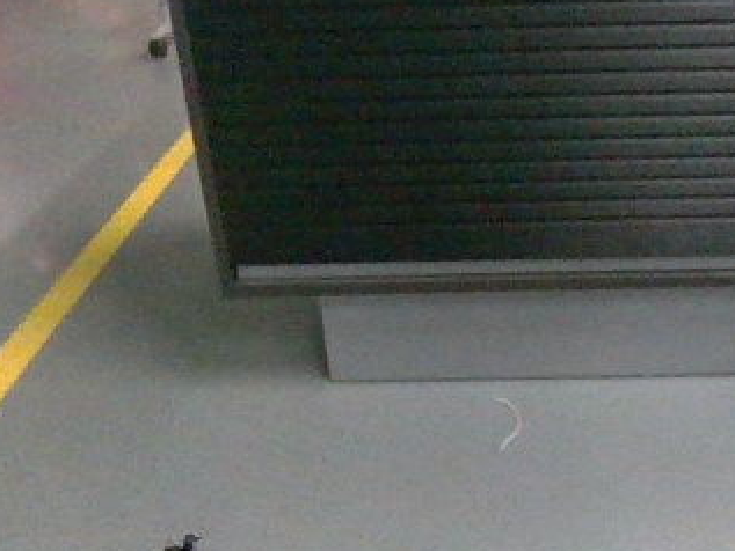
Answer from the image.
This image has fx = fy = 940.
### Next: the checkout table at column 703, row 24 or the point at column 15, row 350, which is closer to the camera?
the checkout table at column 703, row 24

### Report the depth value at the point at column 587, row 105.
roughly 892 mm

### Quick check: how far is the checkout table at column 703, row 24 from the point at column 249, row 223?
roughly 492 mm

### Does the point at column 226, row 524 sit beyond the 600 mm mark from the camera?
yep

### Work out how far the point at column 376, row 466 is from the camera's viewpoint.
roughly 989 mm

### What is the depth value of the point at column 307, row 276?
roughly 1019 mm

